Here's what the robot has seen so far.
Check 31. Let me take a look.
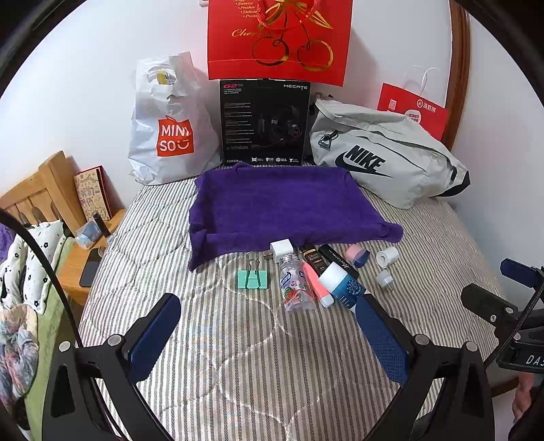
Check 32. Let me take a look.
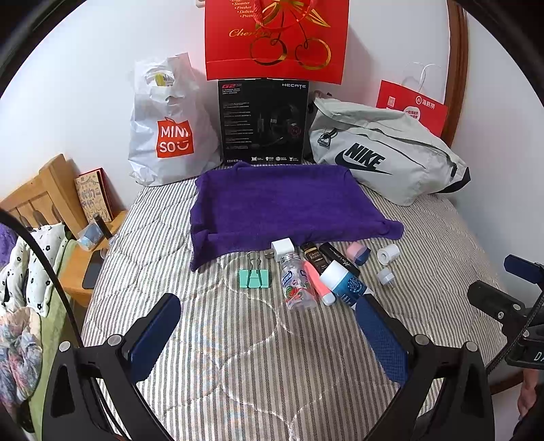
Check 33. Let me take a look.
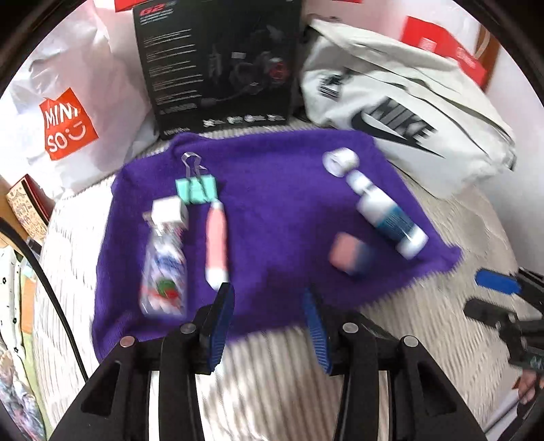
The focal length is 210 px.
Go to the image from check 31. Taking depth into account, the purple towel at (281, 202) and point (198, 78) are 39.1 centimetres apart.
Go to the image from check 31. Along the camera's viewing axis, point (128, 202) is 68.6 centimetres out.
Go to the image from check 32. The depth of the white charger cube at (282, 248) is 31.2 centimetres.
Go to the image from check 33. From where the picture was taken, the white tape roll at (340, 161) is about 22.7 centimetres away.
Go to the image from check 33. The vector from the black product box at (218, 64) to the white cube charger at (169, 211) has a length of 20.1 centimetres.
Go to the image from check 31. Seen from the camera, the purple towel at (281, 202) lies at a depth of 42.0 centimetres.
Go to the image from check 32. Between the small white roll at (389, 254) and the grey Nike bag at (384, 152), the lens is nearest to the small white roll.
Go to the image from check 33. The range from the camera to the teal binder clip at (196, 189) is 21.0 centimetres.
